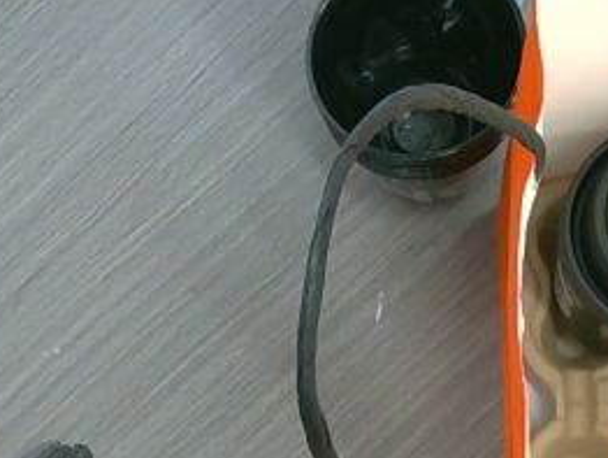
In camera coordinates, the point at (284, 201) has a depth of 19.7 inches.
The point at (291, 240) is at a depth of 19.4 inches.
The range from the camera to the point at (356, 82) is 17.0 inches.
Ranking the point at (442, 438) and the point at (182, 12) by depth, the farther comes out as the point at (182, 12).
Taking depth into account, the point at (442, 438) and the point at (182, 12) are 10.9 inches apart.
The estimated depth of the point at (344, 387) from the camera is 18.5 inches.
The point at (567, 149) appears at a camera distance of 14.7 inches.
